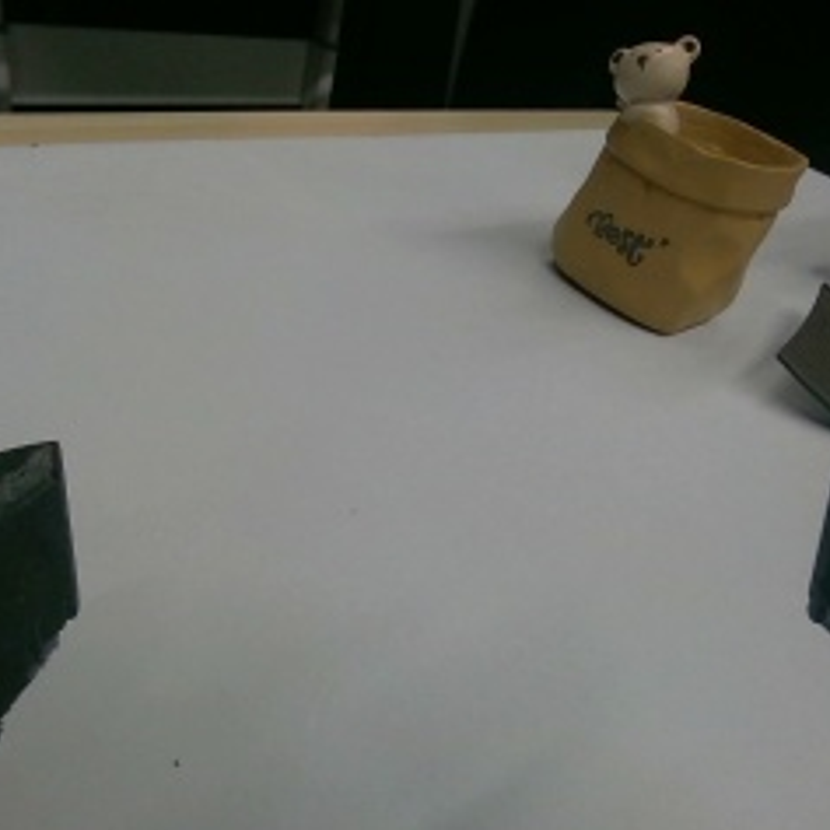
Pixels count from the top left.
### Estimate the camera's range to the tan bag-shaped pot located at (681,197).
11.6 in

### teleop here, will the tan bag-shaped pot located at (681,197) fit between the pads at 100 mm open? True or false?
true

